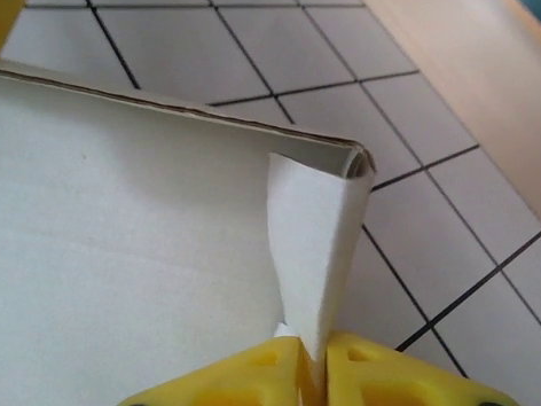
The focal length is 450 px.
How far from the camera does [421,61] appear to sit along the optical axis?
457 mm

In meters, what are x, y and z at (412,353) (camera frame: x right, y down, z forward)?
(0.086, 0.092, 0.273)

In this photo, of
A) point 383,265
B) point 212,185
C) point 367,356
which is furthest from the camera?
point 383,265

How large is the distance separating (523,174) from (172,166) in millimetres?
398

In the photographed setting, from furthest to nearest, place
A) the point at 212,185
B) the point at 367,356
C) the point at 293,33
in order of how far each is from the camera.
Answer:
the point at 293,33
the point at 212,185
the point at 367,356

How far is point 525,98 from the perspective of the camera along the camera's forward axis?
1.271 feet

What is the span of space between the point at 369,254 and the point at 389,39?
27.6cm

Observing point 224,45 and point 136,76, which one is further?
point 224,45

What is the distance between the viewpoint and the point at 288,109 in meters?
0.346

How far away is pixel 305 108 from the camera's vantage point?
354mm

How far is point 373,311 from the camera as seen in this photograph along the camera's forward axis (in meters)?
0.278

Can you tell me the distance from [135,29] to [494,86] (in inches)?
12.46

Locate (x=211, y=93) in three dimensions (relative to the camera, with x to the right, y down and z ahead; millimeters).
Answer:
(-41, -78, 322)

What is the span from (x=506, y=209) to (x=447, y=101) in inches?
4.94

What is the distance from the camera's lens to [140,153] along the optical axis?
0.343 ft

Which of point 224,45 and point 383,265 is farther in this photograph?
point 224,45

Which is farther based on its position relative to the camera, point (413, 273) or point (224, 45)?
point (224, 45)

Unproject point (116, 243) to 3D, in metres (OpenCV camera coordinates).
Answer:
(-0.039, 0.010, 0.119)

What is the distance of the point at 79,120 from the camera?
103 mm

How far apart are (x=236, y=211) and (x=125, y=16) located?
0.275 m

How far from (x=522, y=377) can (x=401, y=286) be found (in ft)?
0.341

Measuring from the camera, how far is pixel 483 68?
16.12 inches

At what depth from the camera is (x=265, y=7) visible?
40.7 centimetres
